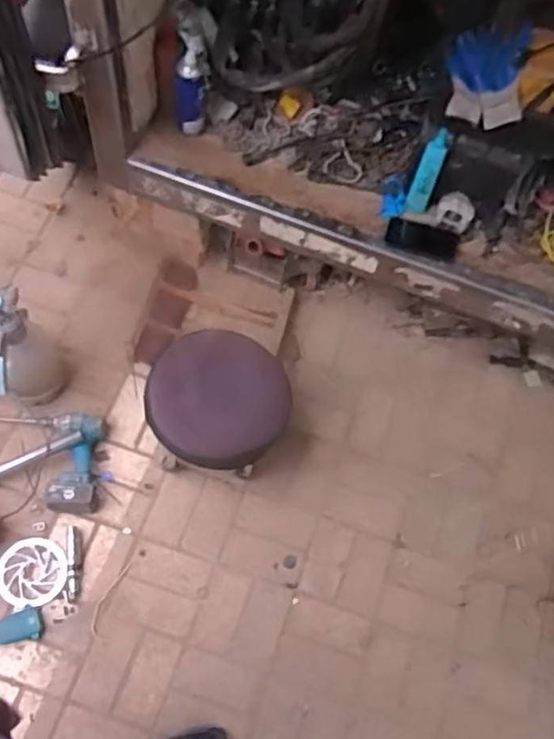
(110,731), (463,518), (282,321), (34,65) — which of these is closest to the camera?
(110,731)

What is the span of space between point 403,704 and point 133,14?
58.51 inches

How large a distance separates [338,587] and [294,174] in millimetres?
970

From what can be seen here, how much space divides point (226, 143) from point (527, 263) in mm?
753

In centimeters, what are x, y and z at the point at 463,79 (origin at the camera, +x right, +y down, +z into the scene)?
(37.3, -55.9, 139.2)

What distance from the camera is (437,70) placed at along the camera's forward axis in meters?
1.575

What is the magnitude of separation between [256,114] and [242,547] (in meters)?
1.032

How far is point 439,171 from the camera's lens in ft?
4.807

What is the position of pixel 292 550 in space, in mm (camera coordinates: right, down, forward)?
(36, 429, 1402)

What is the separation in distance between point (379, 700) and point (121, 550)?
26.42 inches

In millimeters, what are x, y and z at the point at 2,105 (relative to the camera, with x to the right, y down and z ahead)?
(-531, -489, 1306)

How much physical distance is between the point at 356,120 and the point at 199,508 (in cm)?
96.6

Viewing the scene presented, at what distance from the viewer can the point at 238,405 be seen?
4.150 feet

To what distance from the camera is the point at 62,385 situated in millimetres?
1539

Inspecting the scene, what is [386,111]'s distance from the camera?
1593 millimetres

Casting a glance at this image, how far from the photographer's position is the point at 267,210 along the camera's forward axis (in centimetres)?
153.0

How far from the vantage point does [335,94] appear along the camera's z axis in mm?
1654

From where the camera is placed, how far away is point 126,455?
1.488 meters

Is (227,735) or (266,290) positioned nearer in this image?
(227,735)

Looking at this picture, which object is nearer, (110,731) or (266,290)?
(110,731)

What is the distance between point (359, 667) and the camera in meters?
1.278

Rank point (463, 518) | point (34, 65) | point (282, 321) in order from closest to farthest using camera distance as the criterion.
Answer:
point (34, 65) < point (463, 518) < point (282, 321)

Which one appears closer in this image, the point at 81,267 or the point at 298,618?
the point at 298,618
